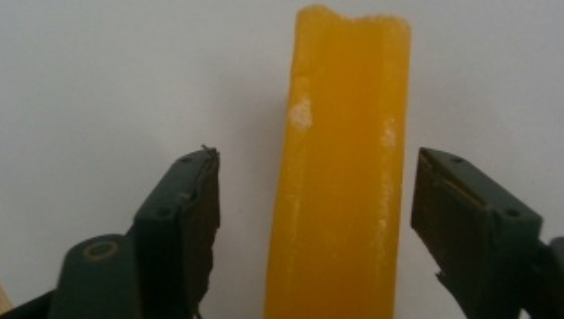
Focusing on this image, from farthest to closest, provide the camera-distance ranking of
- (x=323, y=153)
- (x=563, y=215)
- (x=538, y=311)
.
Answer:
(x=563, y=215) > (x=323, y=153) > (x=538, y=311)

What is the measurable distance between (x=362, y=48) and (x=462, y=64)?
0.09m

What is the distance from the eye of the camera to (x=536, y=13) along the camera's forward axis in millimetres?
160

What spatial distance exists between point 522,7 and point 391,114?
0.390ft

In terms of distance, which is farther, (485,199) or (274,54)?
(274,54)

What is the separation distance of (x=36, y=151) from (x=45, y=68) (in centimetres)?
3.6

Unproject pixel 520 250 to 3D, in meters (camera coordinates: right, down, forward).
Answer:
(0.042, 0.016, 0.067)

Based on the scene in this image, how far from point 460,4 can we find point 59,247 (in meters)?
0.19

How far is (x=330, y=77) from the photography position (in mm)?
90

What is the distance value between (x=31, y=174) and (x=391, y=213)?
14.4 cm

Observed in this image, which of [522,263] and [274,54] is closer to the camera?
[522,263]

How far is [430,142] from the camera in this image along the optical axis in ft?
0.50

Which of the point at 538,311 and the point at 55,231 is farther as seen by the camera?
the point at 55,231

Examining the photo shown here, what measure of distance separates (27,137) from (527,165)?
20.2 cm

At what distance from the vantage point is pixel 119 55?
0.16 m

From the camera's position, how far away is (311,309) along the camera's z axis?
0.278 feet

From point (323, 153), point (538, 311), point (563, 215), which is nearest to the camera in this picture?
point (538, 311)

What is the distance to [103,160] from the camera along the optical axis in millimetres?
157

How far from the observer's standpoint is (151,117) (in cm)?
15.9

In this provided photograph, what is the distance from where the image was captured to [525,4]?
0.528ft

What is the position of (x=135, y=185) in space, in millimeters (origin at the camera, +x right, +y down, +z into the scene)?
(-59, 10, 155)

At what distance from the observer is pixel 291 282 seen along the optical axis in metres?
0.09

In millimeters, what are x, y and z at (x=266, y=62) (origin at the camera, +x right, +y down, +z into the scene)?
(-6, -41, 162)
